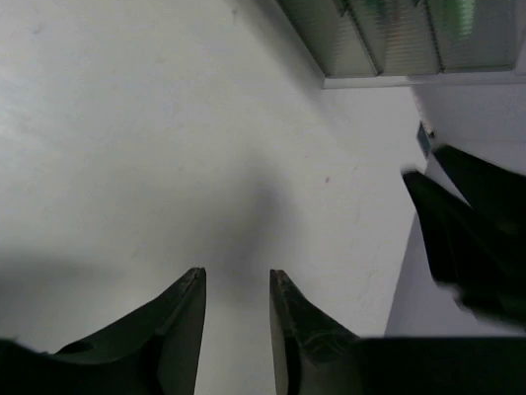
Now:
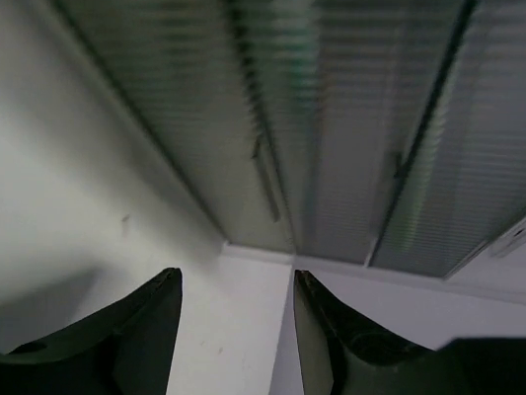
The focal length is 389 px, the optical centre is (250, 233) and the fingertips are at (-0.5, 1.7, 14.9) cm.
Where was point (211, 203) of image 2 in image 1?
[305, 30]
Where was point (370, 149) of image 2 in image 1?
out of view
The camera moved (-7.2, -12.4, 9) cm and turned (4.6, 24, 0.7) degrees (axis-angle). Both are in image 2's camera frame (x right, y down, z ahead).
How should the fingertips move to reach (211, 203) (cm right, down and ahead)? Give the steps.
In image 1: (305, 30)
Lens distortion: small
Corrected for the turn = (305, 30) rotated by (-4.6, -24, -0.7) degrees = (137, 63)
Parallax in y = 63 − 203 = -140 px
Pixels from centre = 63 − 233 = -170 px
Depth = (focal length × move down − pixels from centre × move ahead) ÷ parallax = (389 × (-12.4) − (-170) × 9) ÷ (-140) = (-4823.6 − (-1530)) ÷ (-140) = -3293.6 ÷ (-140) = 23.5 cm
Right of the camera = (x − centre x) × depth ÷ focal length = (211 − 250) × 23.5 ÷ 389 = -2.4 cm
Down from the camera = (y − centre y) × depth ÷ focal length = (203 − 233) × 23.5 ÷ 389 = -1.8 cm
Offset = (right, down, depth) − fingertips = (-2.4, -1.8, 23.5) − (-0.5, 1.7, 14.9) = (-1.9, -3.5, 8.6) cm
Between the fingers? no
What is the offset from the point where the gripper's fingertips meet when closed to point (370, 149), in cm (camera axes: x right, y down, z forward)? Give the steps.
In image 1: out of view, so can't triangulate
Estimated depth ≈ 13.6 cm
Right of the camera = (x − centre x) × depth ÷ focal length = (370 − 250) × 13.6 ÷ 389 = 4.2 cm
Down from the camera = (y − centre y) × depth ÷ focal length = (149 − 233) × 13.6 ÷ 389 = -2.9 cm
Offset = (right, down, depth) − fingertips = (4.2, -2.9, 13.6) − (-0.5, 1.7, 14.9) = (4.7, -4.6, -1.3) cm
Between the fingers? no
